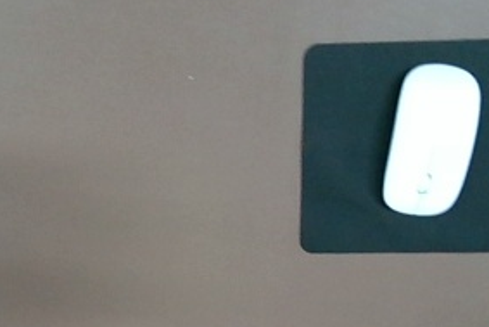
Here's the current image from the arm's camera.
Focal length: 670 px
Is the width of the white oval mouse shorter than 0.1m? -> Yep
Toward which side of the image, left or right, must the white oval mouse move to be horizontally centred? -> left
